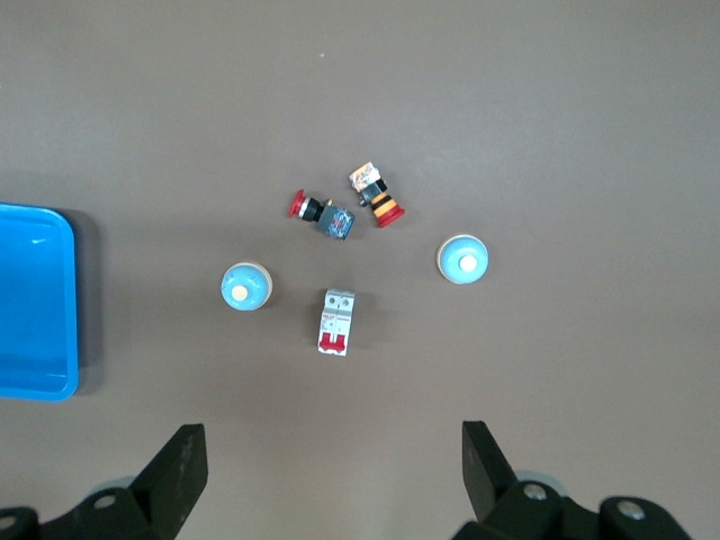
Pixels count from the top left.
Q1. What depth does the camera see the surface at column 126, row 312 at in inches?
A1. about 23 in

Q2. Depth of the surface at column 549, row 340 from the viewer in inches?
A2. about 23 in

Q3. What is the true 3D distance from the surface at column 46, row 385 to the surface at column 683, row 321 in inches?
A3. about 34 in

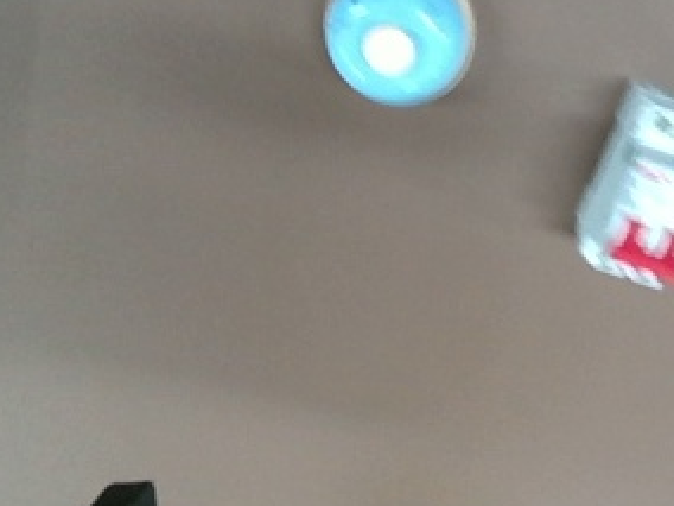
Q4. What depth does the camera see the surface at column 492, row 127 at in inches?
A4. about 16 in

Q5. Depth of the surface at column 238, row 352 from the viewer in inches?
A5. about 20 in

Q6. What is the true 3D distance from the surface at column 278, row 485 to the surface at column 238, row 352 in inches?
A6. about 3 in

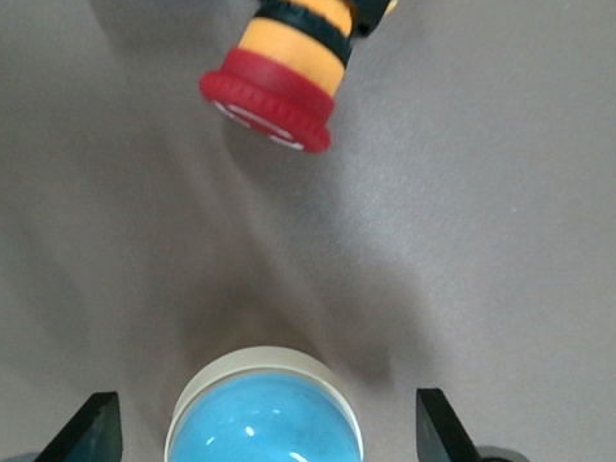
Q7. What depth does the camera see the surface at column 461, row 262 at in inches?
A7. about 7 in

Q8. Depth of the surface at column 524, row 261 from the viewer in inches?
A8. about 7 in

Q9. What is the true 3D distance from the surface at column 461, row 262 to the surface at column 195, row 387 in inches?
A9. about 4 in

